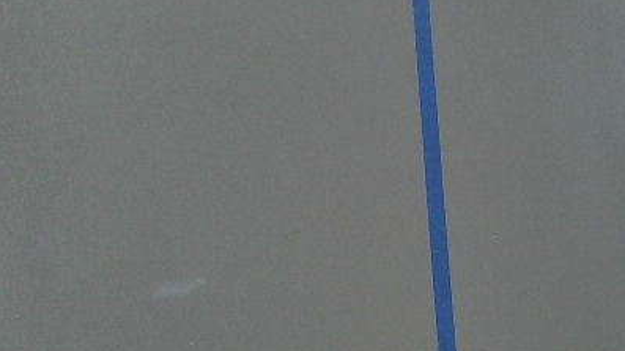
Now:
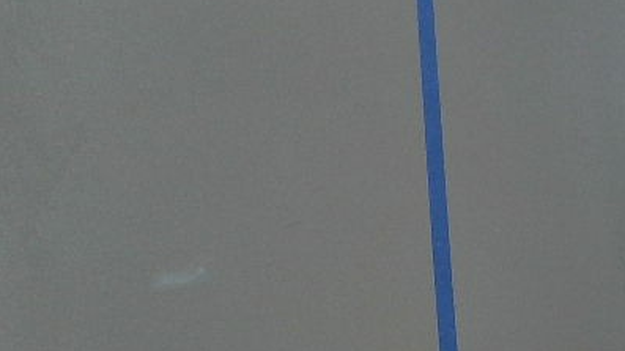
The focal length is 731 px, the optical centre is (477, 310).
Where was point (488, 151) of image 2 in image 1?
[486, 159]
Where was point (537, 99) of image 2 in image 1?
[534, 107]
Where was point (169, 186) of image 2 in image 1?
[169, 197]
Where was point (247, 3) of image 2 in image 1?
[245, 15]
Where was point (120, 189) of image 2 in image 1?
[120, 201]
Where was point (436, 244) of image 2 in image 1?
[435, 252]
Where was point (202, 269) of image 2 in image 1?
[202, 279]
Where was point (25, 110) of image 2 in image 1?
[26, 124]
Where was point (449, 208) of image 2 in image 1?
[447, 216]
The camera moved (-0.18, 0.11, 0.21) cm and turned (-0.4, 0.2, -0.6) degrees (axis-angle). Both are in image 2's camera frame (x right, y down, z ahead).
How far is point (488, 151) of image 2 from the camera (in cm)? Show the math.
Match in image 1: (486, 159)
Lens distortion: small
With the camera's turn undone = (486, 159) rotated by (0.4, -0.2, 0.6) degrees = (485, 154)
Shift in x = 485 - 488 = -3 px, too small to triangulate
Depth by eye ≈ 39.0 cm
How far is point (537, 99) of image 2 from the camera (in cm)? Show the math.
Match in image 1: (534, 107)
Lens distortion: small
With the camera's turn undone = (534, 107) rotated by (0.4, -0.2, 0.6) degrees = (534, 102)
Shift in x = 534 - 537 = -3 px, too small to triangulate
Depth by eye ≈ 40.0 cm
